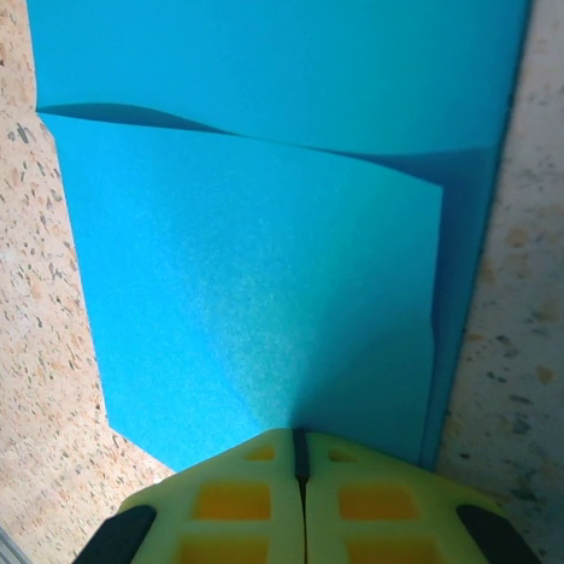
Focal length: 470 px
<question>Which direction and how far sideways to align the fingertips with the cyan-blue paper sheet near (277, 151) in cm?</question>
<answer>Roughly 0.5 centimeters left for the cyan-blue paper sheet.</answer>
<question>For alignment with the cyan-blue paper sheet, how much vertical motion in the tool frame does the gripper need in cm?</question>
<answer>Around 5.8 centimeters up, I think.</answer>
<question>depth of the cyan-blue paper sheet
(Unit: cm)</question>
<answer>Its depth is about 7.0 centimeters.</answer>
